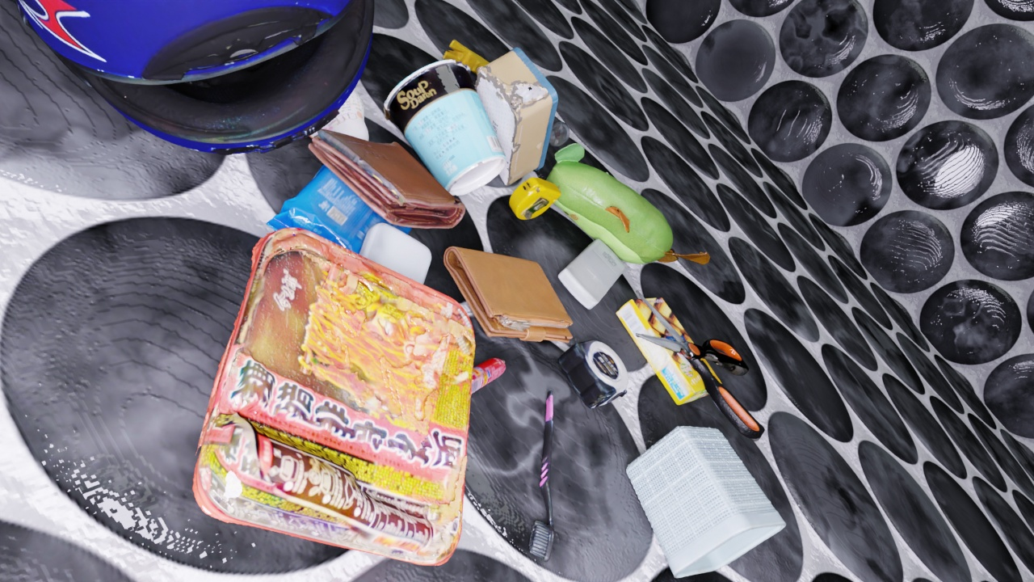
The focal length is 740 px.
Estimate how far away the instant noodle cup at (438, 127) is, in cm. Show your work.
Edge pixels: (410, 74), (492, 180)
Real span across the view ≈ 14.9 cm
Span in the image = √((492 - 410)² + (180 - 74)²) = 134 px
Distance = focal length × real span / span in the image = 740 × 14.9 / 134 = 82.3 cm
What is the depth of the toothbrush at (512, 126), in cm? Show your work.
Edge pixels: (481, 76), (514, 183)
Real span across the view ≈ 15.9 cm
Span in the image = √((514 - 481)² + (183 - 76)²) = 112 px
Distance = focal length × real span / span in the image = 740 × 15.9 / 112 = 105.1 cm
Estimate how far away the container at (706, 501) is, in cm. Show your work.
Edge pixels: (659, 440), (735, 559)
Real span across the view ≈ 13.3 cm
Span in the image = √((735 - 659)² + (559 - 440)²) = 141 px
Distance = focal length × real span / span in the image = 740 × 13.3 / 141 = 69.8 cm
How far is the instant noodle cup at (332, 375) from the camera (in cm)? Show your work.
Edge pixels: (377, 262), (315, 542)
Real span across the view ≈ 17.7 cm
Span in the image = √((377 - 315)² + (542 - 262)²) = 287 px
Distance = focal length × real span / span in the image = 740 × 17.7 / 287 = 45.6 cm
